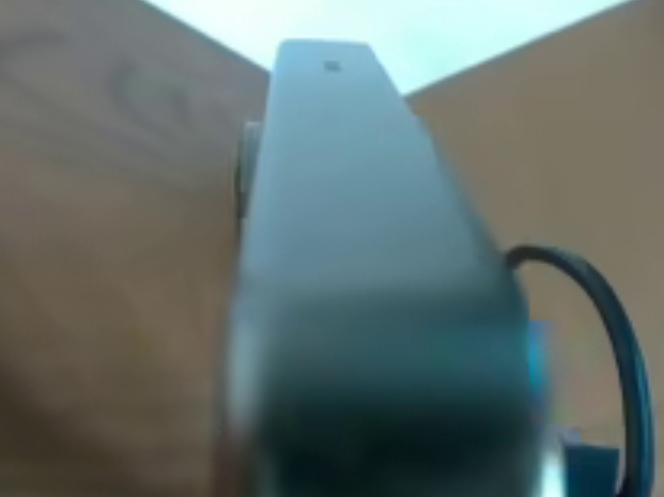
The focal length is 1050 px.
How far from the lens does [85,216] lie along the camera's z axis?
600 millimetres

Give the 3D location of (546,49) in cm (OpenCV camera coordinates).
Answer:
(23.4, -21.7, 114.7)

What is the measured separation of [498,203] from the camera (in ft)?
3.77

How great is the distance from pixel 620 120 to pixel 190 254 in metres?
0.58

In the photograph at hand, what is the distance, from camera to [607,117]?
111.1 cm

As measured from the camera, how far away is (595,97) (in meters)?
1.12

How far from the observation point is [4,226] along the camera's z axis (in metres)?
0.53

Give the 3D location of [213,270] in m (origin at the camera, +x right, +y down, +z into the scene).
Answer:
(-0.084, 0.016, 0.740)

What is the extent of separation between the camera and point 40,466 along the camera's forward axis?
1.576ft

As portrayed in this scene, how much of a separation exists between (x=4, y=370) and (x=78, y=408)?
0.06 metres

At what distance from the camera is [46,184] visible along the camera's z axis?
0.58 m

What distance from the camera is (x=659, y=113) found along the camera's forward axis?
42.90 inches

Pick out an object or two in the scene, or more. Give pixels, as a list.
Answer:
- phone (373, 347)

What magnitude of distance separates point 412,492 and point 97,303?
54.8 cm
